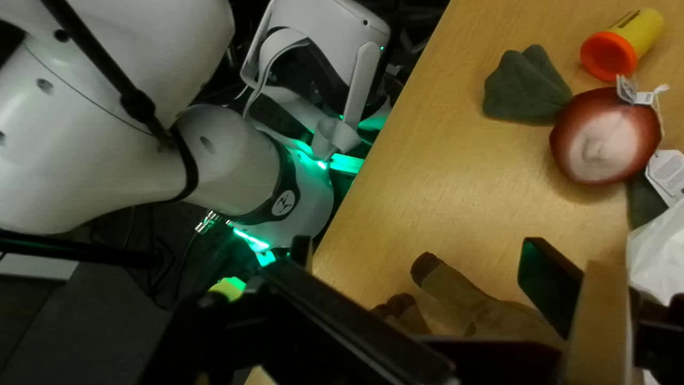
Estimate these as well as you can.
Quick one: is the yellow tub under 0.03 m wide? No.
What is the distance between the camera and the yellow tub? Roughly 0.355 m from the viewpoint.
